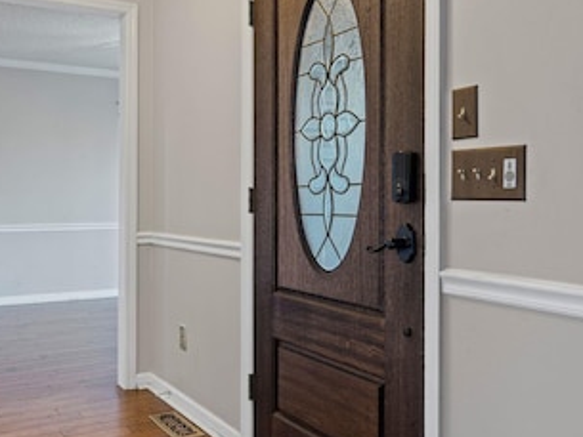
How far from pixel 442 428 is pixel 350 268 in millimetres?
559

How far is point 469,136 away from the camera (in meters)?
1.61

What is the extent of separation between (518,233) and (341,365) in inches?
32.4

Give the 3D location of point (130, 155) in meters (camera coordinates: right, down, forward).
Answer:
(-0.90, -0.35, 3.41)

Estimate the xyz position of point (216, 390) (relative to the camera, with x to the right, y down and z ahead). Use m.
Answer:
(-0.34, 0.78, 2.85)

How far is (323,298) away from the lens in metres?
2.15

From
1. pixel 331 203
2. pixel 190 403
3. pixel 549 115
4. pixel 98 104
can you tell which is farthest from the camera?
pixel 98 104

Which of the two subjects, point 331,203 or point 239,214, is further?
point 239,214

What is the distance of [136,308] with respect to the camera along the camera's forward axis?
346 cm

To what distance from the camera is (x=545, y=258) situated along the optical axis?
4.73 ft

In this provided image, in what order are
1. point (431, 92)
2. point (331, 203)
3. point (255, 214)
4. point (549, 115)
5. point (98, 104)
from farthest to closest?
point (98, 104)
point (255, 214)
point (331, 203)
point (431, 92)
point (549, 115)

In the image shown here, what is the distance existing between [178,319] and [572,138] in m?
2.29

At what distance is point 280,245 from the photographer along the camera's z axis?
2.38 m

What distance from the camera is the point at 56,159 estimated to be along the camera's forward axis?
632cm

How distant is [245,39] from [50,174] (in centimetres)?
441

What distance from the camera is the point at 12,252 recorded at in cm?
609

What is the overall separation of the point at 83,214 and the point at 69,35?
2.09 metres

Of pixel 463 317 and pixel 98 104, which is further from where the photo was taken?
pixel 98 104

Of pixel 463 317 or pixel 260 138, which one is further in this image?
pixel 260 138

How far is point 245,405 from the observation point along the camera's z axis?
2601 mm

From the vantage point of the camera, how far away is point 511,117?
1505 mm

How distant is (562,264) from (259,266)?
52.0 inches

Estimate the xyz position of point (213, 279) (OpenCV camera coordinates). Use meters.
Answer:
(-0.37, 0.28, 2.86)
